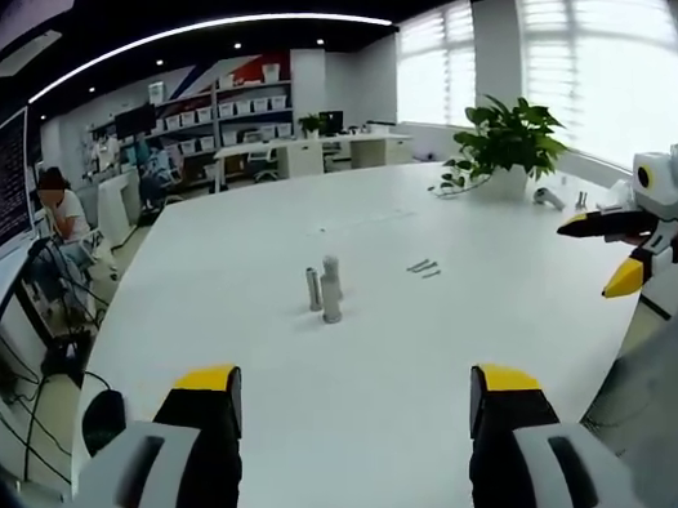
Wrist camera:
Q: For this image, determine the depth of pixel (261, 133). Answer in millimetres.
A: 4590 mm
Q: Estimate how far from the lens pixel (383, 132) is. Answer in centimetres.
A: 358.4 cm
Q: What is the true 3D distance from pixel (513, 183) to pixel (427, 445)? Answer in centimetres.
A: 87.8 cm
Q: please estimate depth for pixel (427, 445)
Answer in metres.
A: 0.191 m
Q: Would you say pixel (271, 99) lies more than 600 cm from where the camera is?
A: Nope
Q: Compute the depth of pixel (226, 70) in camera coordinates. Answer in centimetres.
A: 413.4 cm
